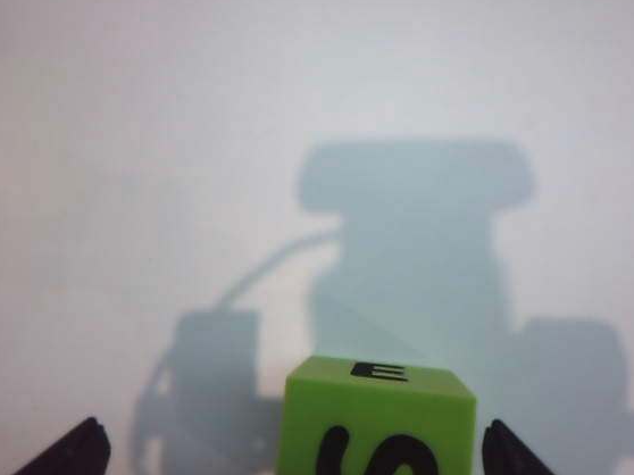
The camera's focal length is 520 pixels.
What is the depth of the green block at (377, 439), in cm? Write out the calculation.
Physical size ≈ 5.0 cm
Opposite edges: (282, 433), (471, 446)
Apparent size = √((471 - 282)² + (446 - 433)²) = 189 px
Depth = focal length · physical size / apparent size = 520 · 5.0 / 189 = 13.8 cm
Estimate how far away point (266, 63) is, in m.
0.21
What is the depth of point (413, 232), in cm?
19.4
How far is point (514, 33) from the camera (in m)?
0.20
